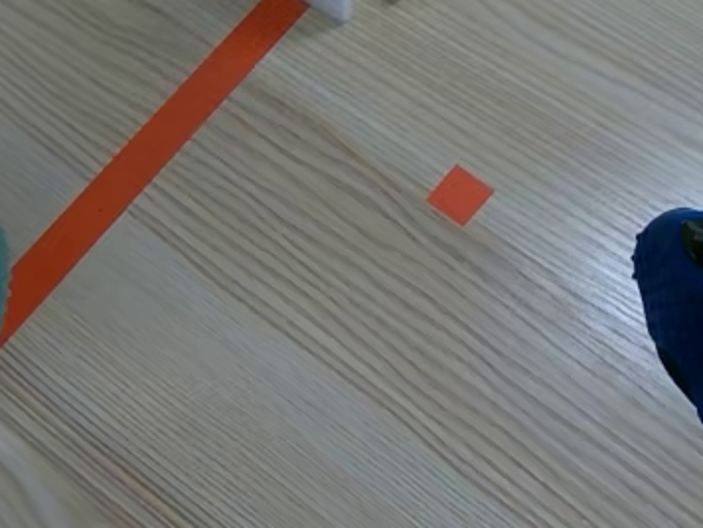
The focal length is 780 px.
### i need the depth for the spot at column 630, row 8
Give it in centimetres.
32.7 cm.

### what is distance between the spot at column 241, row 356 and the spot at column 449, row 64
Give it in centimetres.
14.9 cm.

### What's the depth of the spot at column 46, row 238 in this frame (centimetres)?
31.8 cm.

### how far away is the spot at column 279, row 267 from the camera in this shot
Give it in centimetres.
30.6 cm.

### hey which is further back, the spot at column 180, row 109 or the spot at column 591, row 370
The spot at column 180, row 109.

